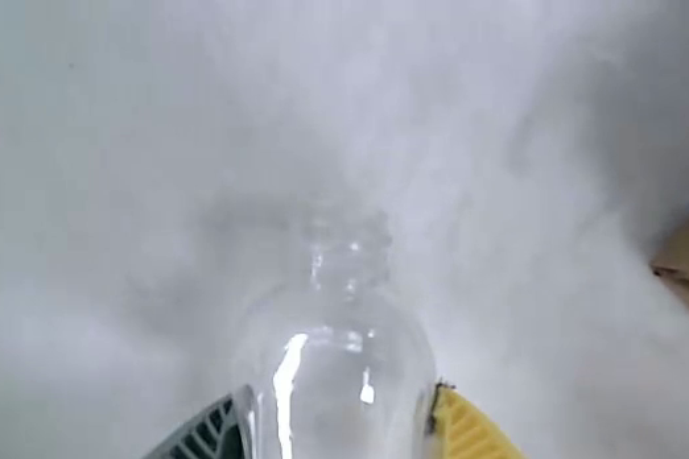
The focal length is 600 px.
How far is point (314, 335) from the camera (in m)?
0.12
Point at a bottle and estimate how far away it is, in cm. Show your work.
Position in the image: (318, 429)
Opposite edges: (252, 424), (425, 424)
Apparent size = 425 − 252 = 173 px
True size ≈ 3.6 cm
Depth = focal length × true size / apparent size = 600 × 3.6 / 173 = 12.5 cm
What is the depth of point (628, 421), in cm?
13.6
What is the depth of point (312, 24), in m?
0.10
